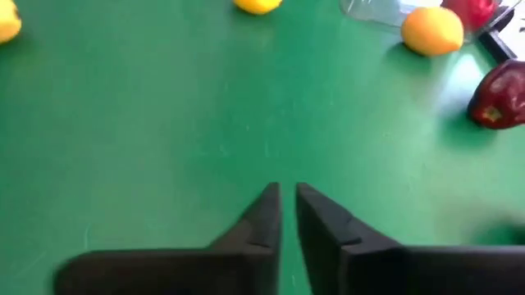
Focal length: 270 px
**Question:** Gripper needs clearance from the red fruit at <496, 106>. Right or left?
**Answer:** Left.

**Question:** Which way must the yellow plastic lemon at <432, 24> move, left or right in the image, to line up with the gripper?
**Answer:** Left.

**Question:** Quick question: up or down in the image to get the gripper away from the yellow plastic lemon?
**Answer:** Down.

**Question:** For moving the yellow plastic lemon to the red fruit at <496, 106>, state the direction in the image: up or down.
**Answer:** Down.

